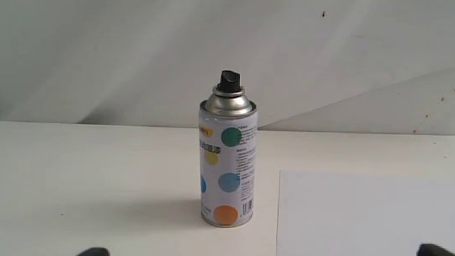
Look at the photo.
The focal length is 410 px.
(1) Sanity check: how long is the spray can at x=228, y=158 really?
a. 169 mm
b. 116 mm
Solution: a
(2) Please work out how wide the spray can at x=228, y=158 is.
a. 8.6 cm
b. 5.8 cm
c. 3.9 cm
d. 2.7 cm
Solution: b
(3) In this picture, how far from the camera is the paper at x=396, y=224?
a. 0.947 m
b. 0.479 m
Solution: b
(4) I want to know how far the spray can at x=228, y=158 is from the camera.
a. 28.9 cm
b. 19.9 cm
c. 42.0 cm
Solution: c
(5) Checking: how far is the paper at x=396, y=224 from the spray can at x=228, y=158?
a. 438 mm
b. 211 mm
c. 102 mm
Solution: b
